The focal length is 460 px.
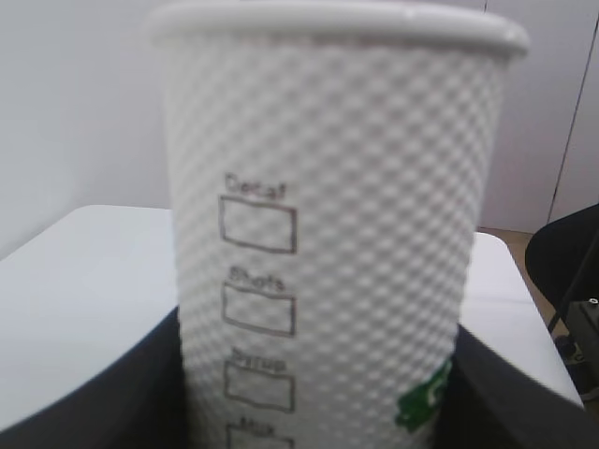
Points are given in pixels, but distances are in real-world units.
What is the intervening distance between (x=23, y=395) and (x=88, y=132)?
0.405 m

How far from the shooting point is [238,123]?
0.214 feet

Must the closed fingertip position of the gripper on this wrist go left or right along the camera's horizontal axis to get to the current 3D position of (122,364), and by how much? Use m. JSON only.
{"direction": "left", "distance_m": 0.035}

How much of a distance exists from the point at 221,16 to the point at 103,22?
68.9 centimetres

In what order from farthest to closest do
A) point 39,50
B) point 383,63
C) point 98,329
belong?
point 39,50
point 98,329
point 383,63

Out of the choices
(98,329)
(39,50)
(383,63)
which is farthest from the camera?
(39,50)

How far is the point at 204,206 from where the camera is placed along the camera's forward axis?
7.2 centimetres

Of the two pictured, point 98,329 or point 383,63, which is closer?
point 383,63

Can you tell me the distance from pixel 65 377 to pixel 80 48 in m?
0.440

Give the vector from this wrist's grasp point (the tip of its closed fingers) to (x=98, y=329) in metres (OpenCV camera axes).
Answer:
(-0.183, 0.077, 0.298)

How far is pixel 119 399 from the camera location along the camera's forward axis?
0.074 metres

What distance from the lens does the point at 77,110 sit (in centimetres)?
62.7

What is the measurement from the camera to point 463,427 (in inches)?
3.15

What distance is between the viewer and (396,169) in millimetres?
66

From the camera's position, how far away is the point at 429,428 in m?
0.084

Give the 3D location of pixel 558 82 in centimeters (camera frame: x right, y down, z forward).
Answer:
(79.0, -38.7, 142.0)

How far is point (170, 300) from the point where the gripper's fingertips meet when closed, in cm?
36.9

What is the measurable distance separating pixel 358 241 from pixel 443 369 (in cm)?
3.2

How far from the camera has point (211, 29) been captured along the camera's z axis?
0.062 metres

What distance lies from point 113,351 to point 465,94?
399 mm

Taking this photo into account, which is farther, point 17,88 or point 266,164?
point 17,88

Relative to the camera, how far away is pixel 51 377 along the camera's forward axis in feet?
1.200

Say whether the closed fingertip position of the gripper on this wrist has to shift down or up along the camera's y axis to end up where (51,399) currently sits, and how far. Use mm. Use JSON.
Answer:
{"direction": "down", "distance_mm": 110}

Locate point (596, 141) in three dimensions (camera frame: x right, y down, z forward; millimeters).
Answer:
(949, -216, 1484)

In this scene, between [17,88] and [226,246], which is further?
[17,88]

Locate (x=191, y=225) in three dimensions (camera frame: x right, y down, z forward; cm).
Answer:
(-1.8, 0.3, 7.6)
